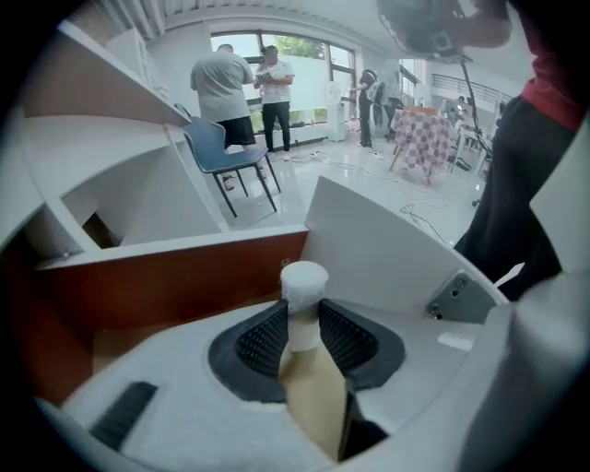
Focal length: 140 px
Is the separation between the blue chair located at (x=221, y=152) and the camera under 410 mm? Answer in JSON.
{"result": false}
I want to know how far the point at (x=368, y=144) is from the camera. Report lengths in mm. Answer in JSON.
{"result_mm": 2204}
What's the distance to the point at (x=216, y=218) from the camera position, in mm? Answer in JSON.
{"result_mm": 862}
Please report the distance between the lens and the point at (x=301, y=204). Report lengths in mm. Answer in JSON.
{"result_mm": 1107}
